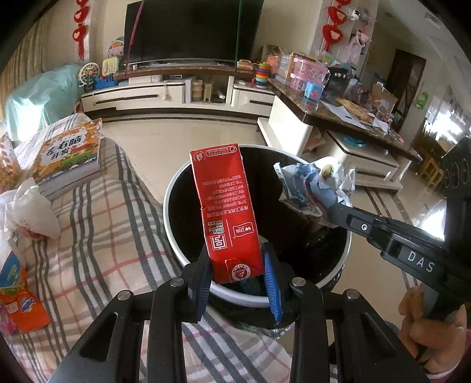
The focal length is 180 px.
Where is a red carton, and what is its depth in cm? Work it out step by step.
Position in the image: (231, 236)
Edges: (202, 218), (252, 208)
Size in the image = √((252 - 202)² + (218 - 208)²) = 51 px
Actual size ≈ 2.9 cm
Distance from the camera = focal length × actual size / size in the image = 180 × 2.9 / 51 = 10.2 cm
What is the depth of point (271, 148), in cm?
24.1
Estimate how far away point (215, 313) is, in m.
0.12
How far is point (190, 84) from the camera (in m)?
1.21
